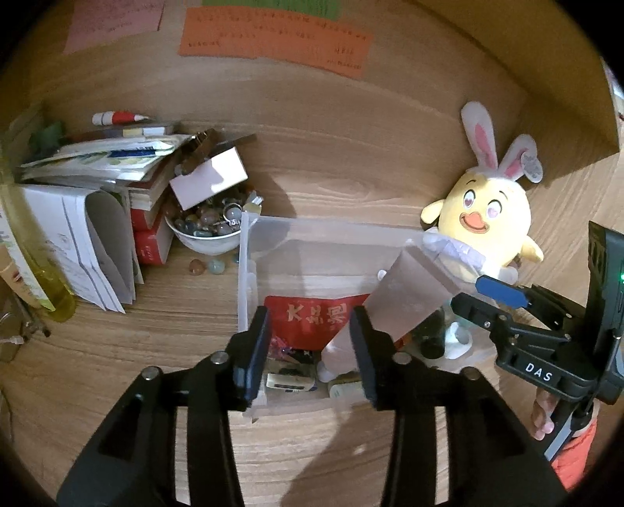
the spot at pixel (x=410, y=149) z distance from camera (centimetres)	30.5
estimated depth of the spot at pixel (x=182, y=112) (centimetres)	20.9
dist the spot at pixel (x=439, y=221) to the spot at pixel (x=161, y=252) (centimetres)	39.8
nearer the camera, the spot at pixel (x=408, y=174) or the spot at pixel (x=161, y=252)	spot at pixel (x=161, y=252)
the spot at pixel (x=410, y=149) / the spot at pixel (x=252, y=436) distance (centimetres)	38.5
